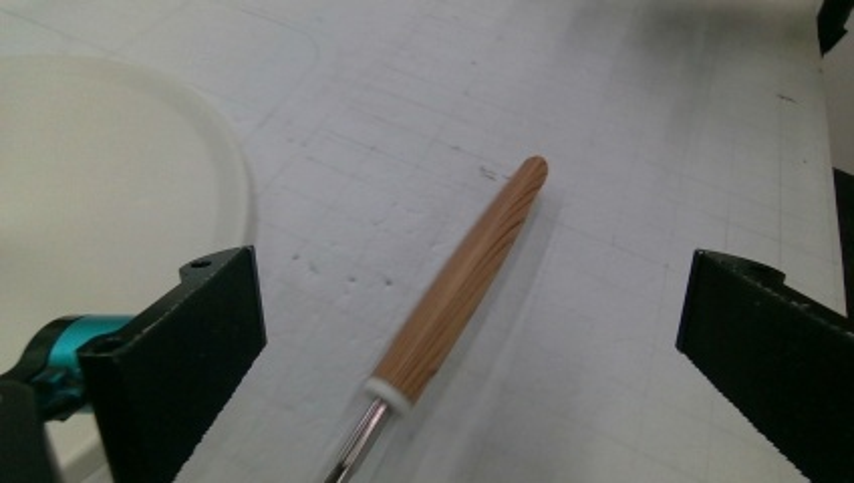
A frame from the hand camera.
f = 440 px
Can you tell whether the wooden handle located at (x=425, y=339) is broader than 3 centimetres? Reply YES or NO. NO.
